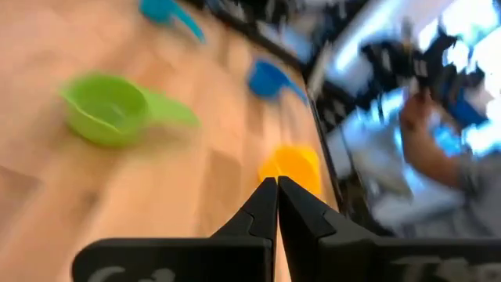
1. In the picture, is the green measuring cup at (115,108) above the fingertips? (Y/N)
Y
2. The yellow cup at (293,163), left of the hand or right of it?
right
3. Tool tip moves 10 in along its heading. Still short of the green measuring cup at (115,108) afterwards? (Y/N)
N
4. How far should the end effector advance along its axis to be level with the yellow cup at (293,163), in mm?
approx. 206 mm
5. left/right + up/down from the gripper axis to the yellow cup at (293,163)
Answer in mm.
right: 41 mm and down: 81 mm
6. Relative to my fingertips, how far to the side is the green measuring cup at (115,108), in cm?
left: 16.1 cm
